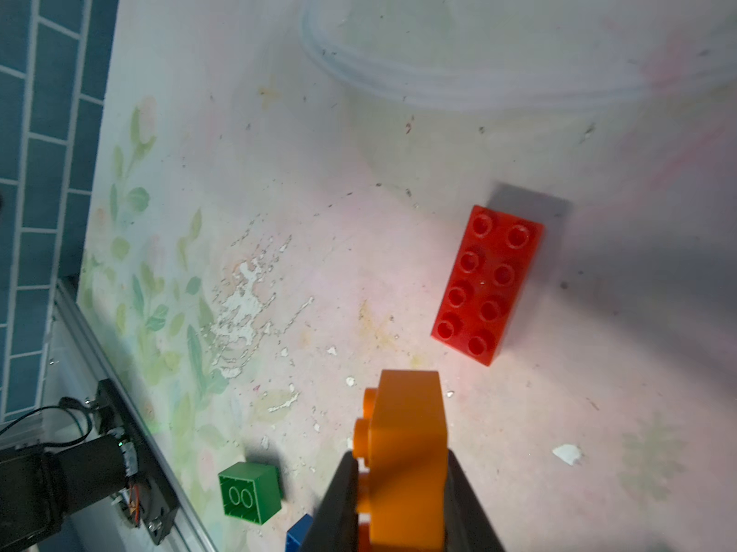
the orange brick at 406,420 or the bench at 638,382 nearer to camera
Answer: The orange brick.
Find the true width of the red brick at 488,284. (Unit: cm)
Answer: ~3.2 cm.
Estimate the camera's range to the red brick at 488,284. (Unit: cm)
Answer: ~14.1 cm.
